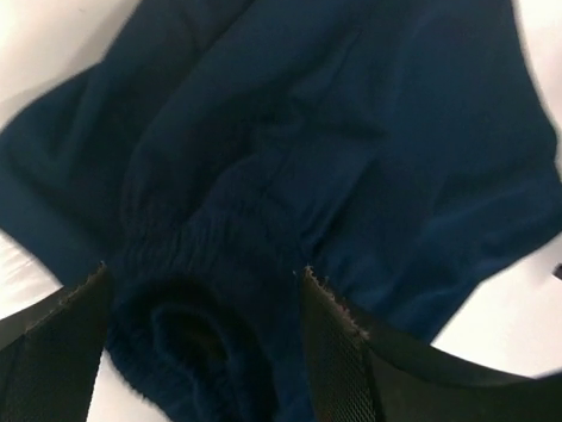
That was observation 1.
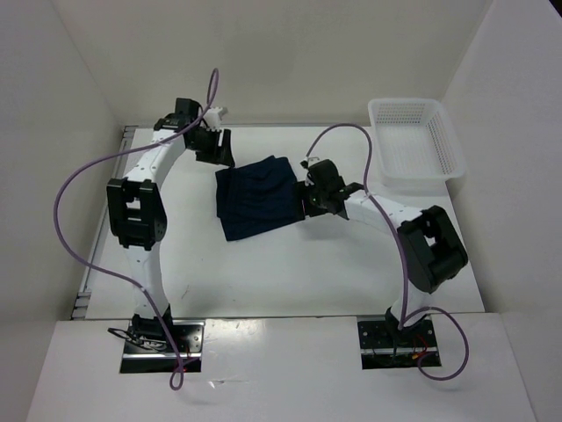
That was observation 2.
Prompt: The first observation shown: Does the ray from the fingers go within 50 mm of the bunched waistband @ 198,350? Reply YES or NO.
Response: NO

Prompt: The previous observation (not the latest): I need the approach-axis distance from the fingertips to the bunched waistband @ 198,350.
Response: The bunched waistband @ 198,350: 8 mm.

